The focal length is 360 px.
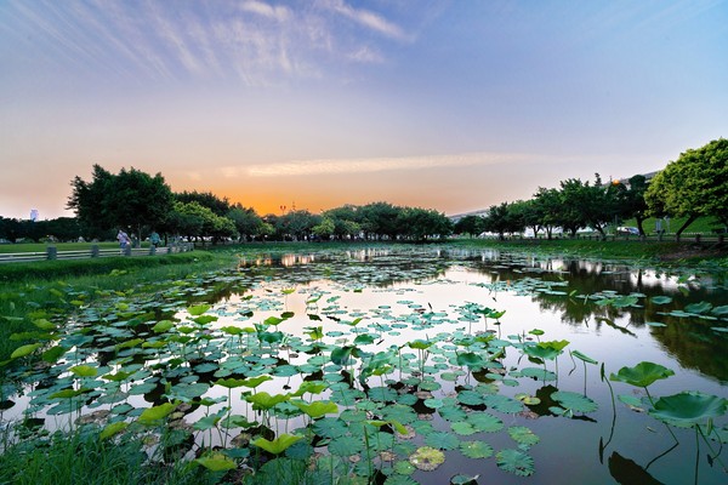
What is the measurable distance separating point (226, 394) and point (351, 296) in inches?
250

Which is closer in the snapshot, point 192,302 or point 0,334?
point 0,334

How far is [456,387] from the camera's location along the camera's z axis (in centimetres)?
410

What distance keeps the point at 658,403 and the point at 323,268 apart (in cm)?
1722

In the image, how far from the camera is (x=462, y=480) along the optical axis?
2.46m

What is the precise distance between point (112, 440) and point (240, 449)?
1112 millimetres

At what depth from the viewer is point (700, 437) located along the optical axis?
118 inches

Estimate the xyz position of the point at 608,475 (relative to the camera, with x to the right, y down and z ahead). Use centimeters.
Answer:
(176, 169, 257)

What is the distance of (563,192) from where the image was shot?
37188mm

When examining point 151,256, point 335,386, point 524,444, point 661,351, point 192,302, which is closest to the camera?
point 524,444

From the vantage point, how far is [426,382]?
4.18m

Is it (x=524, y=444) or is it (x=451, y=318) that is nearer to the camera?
(x=524, y=444)

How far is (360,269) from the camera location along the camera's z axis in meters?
18.0

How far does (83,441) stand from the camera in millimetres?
2738

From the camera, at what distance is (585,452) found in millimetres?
2855

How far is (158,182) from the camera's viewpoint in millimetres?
29203

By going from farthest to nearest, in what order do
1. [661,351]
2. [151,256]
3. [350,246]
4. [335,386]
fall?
[350,246] → [151,256] → [661,351] → [335,386]

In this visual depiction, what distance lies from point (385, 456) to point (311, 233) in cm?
7107

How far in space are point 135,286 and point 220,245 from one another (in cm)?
4381

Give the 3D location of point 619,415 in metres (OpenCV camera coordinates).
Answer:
(2.46, 1.67, 3.44)

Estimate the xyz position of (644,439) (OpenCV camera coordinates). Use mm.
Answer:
(2373, 1666, 3012)

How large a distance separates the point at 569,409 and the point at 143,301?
32.2 feet

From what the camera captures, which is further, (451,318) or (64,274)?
(64,274)
